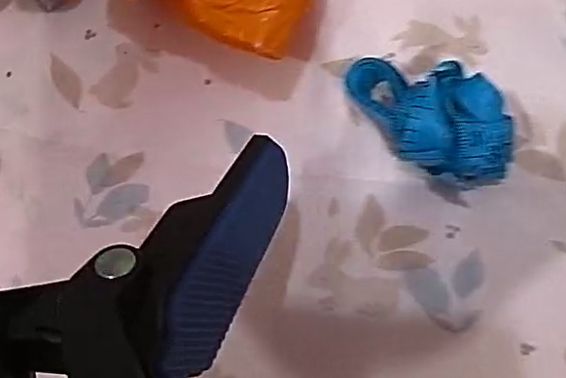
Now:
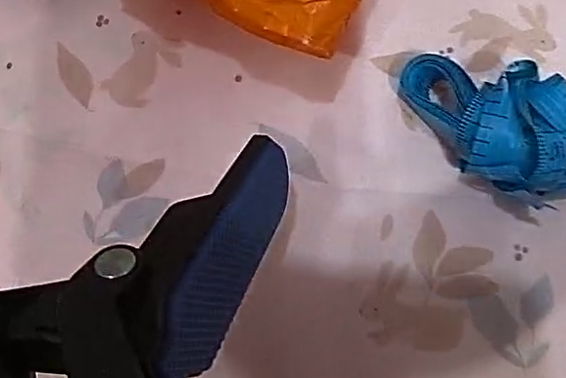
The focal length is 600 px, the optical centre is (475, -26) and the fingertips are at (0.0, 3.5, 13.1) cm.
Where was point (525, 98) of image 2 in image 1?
[450, 93]
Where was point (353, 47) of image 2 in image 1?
[305, 52]
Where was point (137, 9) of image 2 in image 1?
[121, 23]
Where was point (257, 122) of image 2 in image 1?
[225, 120]
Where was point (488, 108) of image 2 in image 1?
[417, 102]
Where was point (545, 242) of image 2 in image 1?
[474, 222]
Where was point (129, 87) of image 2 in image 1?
[114, 91]
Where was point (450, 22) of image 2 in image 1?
[392, 31]
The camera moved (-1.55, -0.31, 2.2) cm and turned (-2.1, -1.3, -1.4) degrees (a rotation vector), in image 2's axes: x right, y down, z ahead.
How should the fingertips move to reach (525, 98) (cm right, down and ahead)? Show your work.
In image 1: (450, 93)
Lens distortion: small
With the camera's turn undone = (450, 93) rotated by (2.1, 1.3, 1.4) degrees = (461, 70)
Disparity in x = 461 − 525 = -64 px
Pixels from centre = 461 − 475 = -14 px
Depth = (focal length × move right − pixels from centre × move ahead) / disparity = (600 × (-1.55) − (-14) × 2.2) / (-64) = (-930 − (-30.8)) / (-64) = -899.2 / (-64) = 14.1 cm
Right of the camera = (x − centre x) × depth / focal length = (525 − 475) × 14.1 / 600 = 1.2 cm
Down from the camera = (y − centre y) × depth / focal length = (98 − (-26)) × 14.1 / 600 = 2.9 cm
From the fingertips = (right, down, depth) − fingertips = (1.2, 2.9, 14.1) − (0.0, 3.5, 13.1) = (1.2, -0.6, 1.0) cm
If I closed now, would that point be between the fingertips? maybe
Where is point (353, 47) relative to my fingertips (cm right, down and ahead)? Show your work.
In image 1: (305, 52)
Lens distortion: too large to triangulate
Estimated depth ≈ 15.9 cm
Right of the camera = (x − centre x) × depth / focal length = (353 − 475) × 15.9 / 600 = -3.2 cm
Down from the camera = (y − centre y) × depth / focal length = (47 − (-26)) × 15.9 / 600 = 1.9 cm
From the fingertips = (right, down, depth) − fingertips = (-3.2, 1.9, 15.9) − (0.0, 3.5, 13.1) = (-3.2, -1.6, 2.8) cm
If I closed now, would that point be between the fingertips? no
